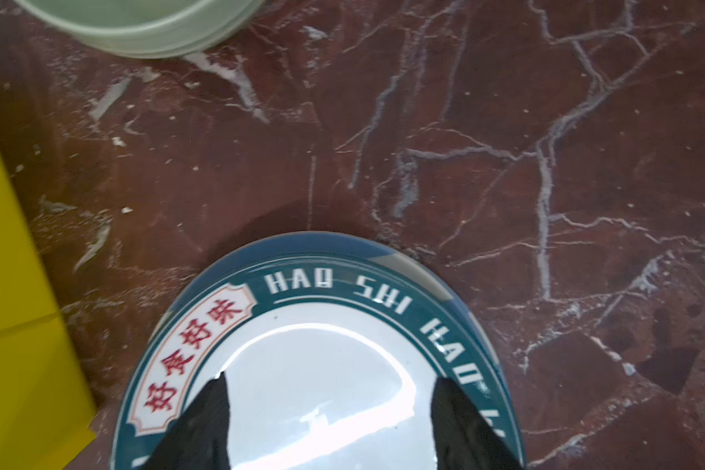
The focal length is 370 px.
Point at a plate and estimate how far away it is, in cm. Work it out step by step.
Pixel: (332, 329)
Edge pixels: (133, 376), (502, 376)
Span in pixels = 502 − 133 = 369 px
Physical span ≈ 18.3 cm
Depth = focal length × physical span ÷ span in pixels = 370 × 18.3 ÷ 369 = 18.3 cm
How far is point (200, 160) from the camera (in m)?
0.23
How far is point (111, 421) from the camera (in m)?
0.22
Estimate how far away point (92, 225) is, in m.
0.23
